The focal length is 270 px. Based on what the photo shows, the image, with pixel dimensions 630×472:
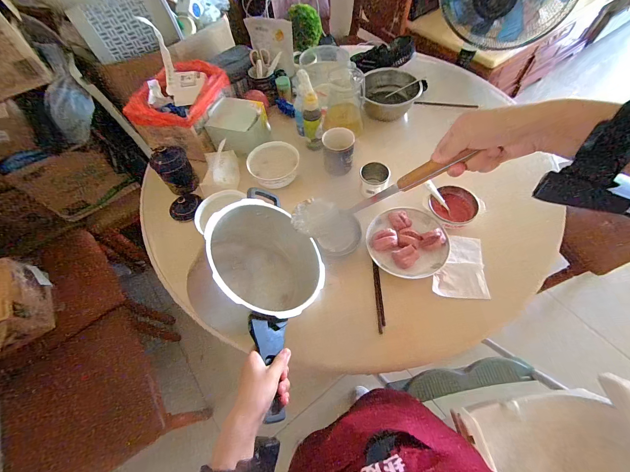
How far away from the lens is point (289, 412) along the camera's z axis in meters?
1.113

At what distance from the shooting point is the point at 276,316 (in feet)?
1.465

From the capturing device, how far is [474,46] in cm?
111.2

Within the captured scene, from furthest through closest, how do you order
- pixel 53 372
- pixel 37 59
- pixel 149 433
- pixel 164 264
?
pixel 149 433 → pixel 53 372 → pixel 37 59 → pixel 164 264

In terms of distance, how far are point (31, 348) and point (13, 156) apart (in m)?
0.635

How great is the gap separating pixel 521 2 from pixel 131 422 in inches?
80.53

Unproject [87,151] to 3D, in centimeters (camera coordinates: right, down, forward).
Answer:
(-82.6, -30.6, 99.5)

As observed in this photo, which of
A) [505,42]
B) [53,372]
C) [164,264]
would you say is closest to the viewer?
[164,264]

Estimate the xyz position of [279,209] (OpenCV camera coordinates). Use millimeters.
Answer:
(-75, -55, 579)

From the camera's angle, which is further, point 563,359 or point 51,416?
point 563,359

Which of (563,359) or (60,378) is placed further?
(563,359)

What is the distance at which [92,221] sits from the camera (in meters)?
1.125

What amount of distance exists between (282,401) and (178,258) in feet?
1.651

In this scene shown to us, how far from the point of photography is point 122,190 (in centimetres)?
113.9

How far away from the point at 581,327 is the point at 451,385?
2.722 ft

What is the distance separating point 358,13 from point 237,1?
0.819 metres

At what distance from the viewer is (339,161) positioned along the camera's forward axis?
0.780m

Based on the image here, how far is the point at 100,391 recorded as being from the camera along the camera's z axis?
3.378 feet

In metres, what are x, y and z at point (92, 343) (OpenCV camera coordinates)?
(-0.861, 0.415, 1.059)

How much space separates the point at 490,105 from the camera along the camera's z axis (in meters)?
0.999

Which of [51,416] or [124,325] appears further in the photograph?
[124,325]

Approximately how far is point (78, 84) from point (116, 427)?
122.8cm

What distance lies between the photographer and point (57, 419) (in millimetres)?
880
